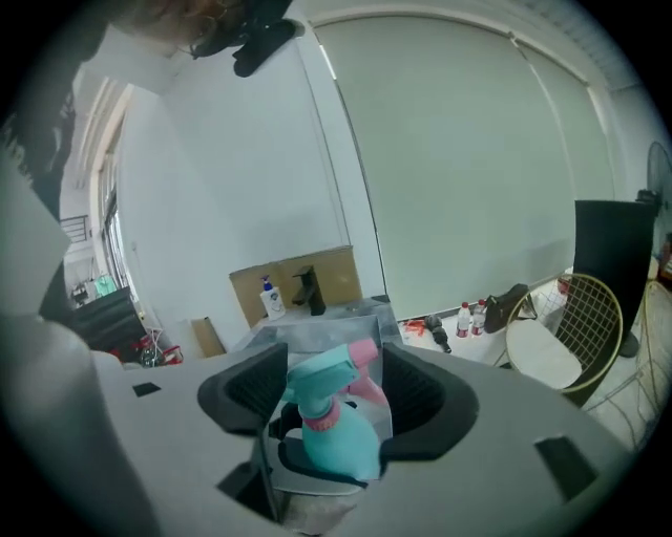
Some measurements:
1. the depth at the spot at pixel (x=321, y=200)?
57.3 cm
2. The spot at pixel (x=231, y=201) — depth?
62.6 cm
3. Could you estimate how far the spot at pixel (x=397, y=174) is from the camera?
65.3 cm
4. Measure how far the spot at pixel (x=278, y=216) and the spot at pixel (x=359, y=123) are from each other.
60.0 cm
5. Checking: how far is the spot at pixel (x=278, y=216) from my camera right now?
61.2 cm
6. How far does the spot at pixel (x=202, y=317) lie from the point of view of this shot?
85.3 cm
